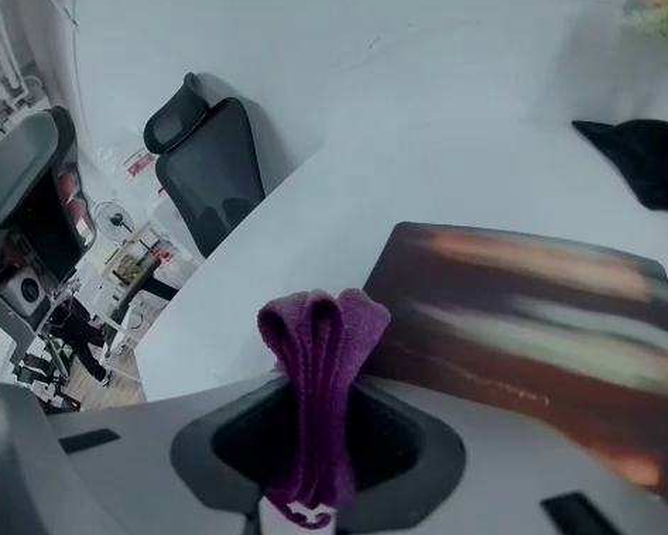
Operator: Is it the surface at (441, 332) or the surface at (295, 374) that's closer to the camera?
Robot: The surface at (295, 374).
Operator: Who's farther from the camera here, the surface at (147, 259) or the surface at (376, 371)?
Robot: The surface at (147, 259).
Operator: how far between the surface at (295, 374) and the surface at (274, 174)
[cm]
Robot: 71.8 centimetres.
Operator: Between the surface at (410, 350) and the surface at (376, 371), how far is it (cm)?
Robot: 2.4 centimetres.
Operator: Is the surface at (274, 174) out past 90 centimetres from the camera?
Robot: No.
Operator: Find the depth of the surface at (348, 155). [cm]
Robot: 39.4 centimetres.
